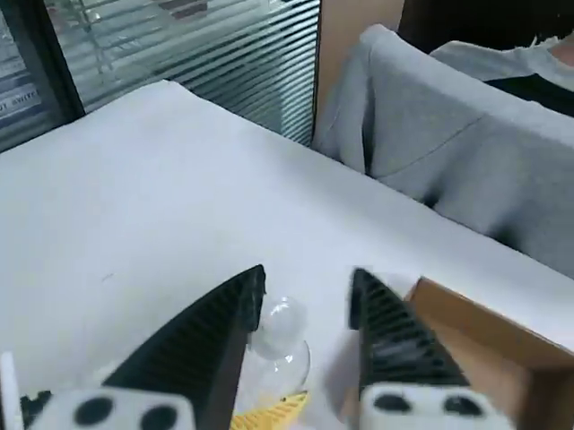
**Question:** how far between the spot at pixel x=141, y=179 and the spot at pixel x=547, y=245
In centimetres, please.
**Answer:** 51.9 centimetres

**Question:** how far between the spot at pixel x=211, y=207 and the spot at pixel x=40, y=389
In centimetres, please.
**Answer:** 26.8 centimetres

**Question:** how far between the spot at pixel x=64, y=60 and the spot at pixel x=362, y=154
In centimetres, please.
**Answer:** 46.2 centimetres

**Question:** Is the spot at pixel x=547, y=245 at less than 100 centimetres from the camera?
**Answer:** yes

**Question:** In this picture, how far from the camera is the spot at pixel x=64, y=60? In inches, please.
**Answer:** 23.7 inches

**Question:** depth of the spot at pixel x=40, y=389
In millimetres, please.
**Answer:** 375 millimetres

